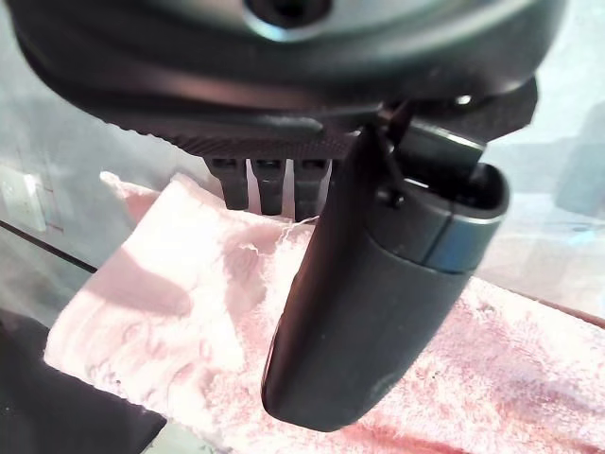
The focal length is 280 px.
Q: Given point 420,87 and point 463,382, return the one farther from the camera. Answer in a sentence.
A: The farther one is point 463,382.
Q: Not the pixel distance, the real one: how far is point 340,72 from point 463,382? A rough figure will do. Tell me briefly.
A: approx 7 in
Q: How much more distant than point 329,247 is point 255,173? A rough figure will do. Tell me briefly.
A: Roughly 4 in farther from the camera.
